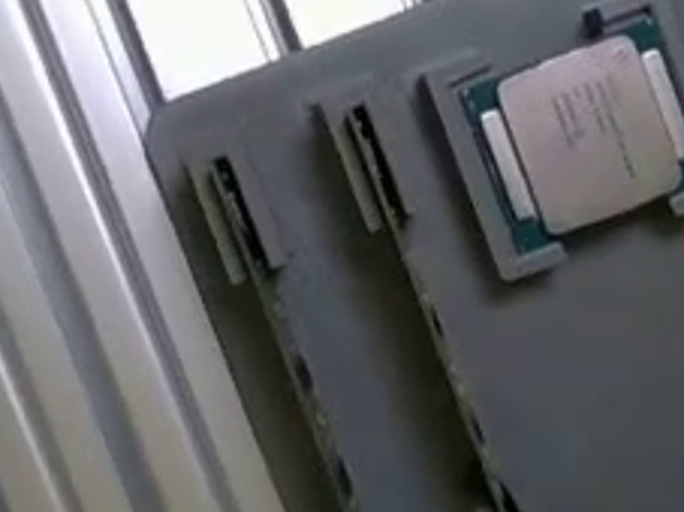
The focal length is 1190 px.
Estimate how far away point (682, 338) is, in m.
0.317
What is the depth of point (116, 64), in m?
0.323
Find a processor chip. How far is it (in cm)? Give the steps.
Location: (592, 134)
Opposite edges: (562, 55), (621, 213)
Apparent size = √((621 − 562)² + (213 − 55)²) = 169 px
Real size ≈ 4.3 cm
Depth = focal length × real size ÷ apparent size = 1190 × 4.3 ÷ 169 = 30.3 cm
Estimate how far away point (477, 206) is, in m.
0.304
